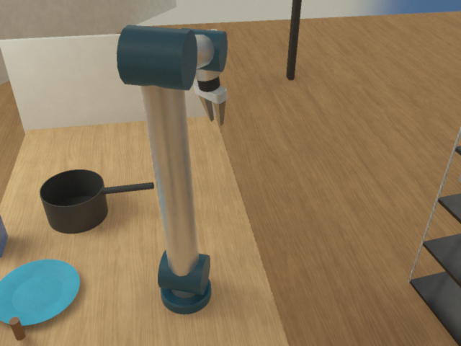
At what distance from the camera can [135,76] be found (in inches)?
31.75

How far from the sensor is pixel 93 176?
1580 mm

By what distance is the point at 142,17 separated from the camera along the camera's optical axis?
532.5 cm

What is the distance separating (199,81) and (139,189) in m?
0.415

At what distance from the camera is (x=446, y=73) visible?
423.4 cm

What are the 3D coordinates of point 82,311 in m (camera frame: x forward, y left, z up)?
(1.240, 0.396, -0.370)

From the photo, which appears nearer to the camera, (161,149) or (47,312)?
(161,149)

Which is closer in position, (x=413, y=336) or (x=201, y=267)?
(x=201, y=267)

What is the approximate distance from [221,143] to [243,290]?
789 mm

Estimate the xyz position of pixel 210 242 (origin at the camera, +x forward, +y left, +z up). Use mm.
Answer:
(1459, 62, -219)

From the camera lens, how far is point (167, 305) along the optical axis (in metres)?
1.236

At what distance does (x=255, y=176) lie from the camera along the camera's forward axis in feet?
9.505

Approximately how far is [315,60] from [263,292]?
353.7 cm

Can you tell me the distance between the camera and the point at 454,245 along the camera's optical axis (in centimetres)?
203.7

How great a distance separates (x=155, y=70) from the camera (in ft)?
2.582

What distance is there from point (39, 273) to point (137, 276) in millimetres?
284

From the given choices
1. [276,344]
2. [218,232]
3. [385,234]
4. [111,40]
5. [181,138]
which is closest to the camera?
[181,138]
